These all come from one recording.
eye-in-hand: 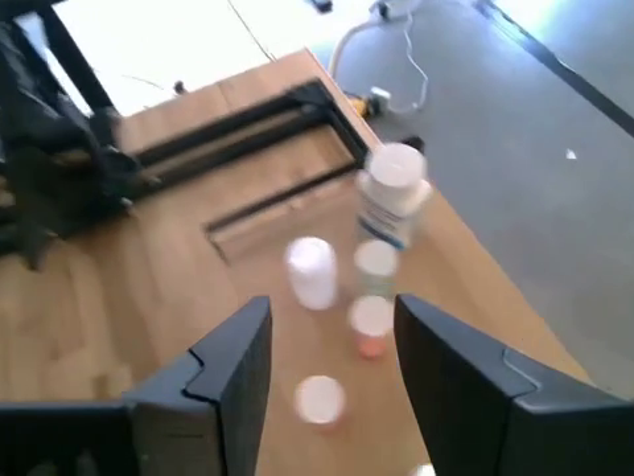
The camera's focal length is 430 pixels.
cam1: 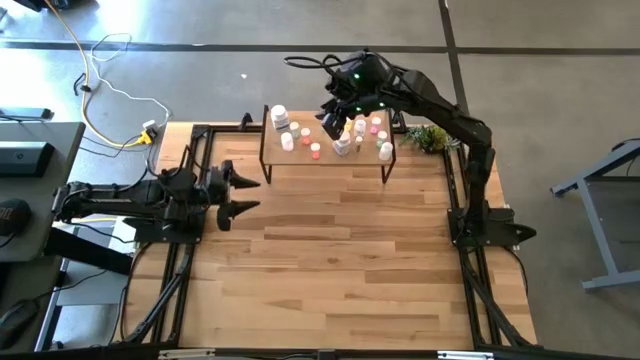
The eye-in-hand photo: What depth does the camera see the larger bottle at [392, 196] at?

The larger bottle at [392, 196] sits 30 cm from the camera.

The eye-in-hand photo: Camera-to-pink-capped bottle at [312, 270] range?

Seen from the camera, the pink-capped bottle at [312, 270] lies at a depth of 29 cm.

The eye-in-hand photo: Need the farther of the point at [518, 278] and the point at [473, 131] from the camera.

Between the point at [518, 278] and the point at [473, 131], the object deeper in the scene is the point at [473, 131].

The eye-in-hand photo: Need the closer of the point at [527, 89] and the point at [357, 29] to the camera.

Between the point at [527, 89] and the point at [357, 29], the lens is nearest to the point at [527, 89].

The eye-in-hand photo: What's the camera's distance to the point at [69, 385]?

The point at [69, 385] has a depth from the camera of 47 cm.

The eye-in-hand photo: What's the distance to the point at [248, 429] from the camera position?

The range from the camera to the point at [248, 429] is 8 cm.

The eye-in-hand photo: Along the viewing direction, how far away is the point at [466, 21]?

The range from the camera to the point at [466, 21] is 214 cm.

